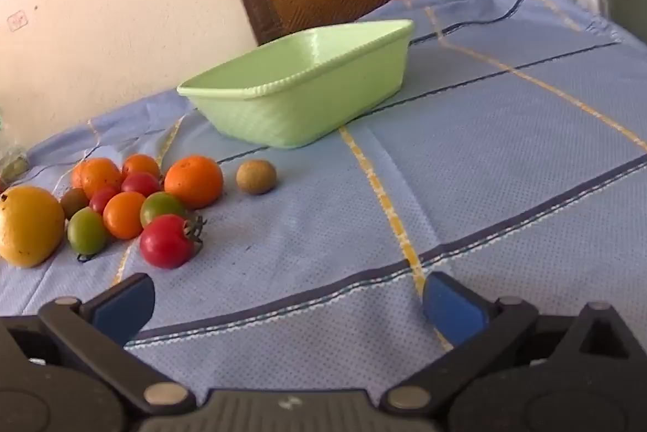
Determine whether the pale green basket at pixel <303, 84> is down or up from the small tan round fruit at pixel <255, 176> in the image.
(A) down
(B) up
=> B
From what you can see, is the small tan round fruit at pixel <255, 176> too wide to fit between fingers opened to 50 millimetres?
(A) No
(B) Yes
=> A
